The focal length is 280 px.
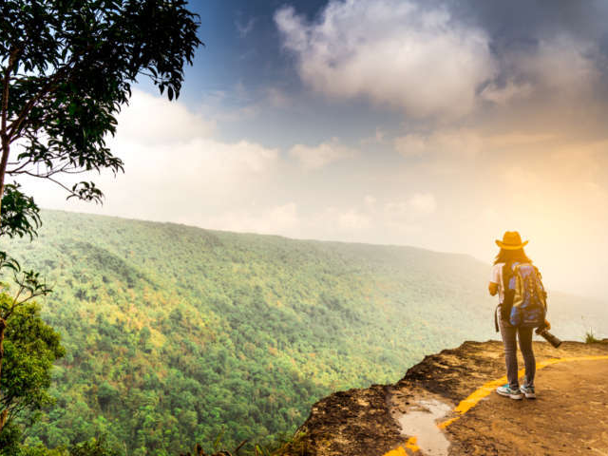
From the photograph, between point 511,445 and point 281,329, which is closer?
point 511,445

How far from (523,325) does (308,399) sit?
58982 millimetres

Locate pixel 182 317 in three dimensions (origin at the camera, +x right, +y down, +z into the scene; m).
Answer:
(-27.34, 20.37, 63.07)

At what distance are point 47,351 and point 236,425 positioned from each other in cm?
4036

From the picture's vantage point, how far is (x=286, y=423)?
4481 cm

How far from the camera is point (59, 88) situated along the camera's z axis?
11.2 ft

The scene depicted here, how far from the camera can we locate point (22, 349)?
27.6 ft

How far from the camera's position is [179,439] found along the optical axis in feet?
119

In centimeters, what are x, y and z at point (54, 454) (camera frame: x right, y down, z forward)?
(-910, 829, 1025)

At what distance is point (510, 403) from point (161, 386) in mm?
55185

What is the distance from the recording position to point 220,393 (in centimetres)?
4733

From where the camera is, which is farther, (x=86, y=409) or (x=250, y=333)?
(x=250, y=333)

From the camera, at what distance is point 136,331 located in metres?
52.8

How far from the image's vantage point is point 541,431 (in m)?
2.57

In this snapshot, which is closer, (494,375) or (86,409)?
(494,375)

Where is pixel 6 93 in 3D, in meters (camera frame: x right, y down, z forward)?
(-3.26, -1.47, 3.09)

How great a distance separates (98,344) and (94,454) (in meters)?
44.6

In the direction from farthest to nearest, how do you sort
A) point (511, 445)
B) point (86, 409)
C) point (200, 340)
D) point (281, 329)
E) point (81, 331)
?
1. point (281, 329)
2. point (200, 340)
3. point (81, 331)
4. point (86, 409)
5. point (511, 445)

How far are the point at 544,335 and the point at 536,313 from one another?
364 millimetres

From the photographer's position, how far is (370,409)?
313 centimetres

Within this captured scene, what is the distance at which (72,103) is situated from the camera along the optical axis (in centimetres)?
318

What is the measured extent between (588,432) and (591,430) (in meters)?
0.06

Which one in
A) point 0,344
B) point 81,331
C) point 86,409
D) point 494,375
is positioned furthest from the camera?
point 81,331
